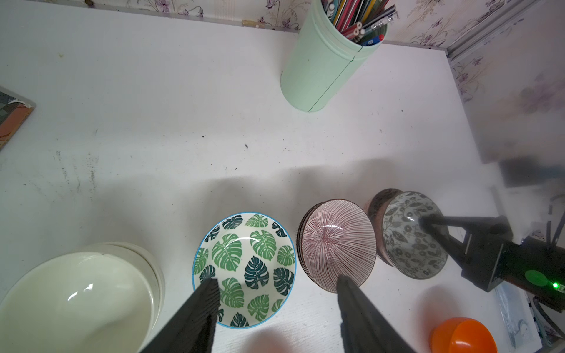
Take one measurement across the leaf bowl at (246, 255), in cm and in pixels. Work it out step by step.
True size ≈ 12.1 cm
Opposite edges: (215, 225), (276, 311)
Size in pixels = sqrt((276 - 215)^2 + (311 - 225)^2) = 105 px
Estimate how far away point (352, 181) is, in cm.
38.2
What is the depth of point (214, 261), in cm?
26.0
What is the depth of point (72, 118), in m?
0.274
